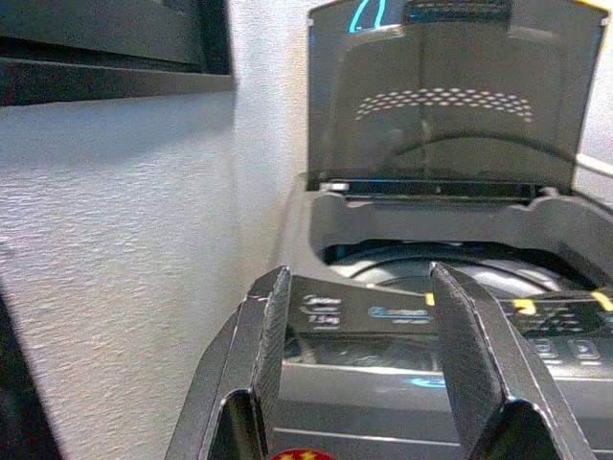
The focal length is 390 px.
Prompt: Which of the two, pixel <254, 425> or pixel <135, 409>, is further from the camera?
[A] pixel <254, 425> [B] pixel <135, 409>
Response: [B]

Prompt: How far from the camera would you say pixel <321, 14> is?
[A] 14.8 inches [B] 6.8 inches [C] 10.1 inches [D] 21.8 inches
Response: [D]

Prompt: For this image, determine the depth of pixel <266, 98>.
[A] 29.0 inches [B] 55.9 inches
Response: [A]

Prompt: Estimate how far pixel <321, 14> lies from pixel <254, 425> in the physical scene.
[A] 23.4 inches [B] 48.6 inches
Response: [A]

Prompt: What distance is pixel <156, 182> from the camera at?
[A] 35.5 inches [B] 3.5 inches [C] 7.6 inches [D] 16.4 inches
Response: [D]

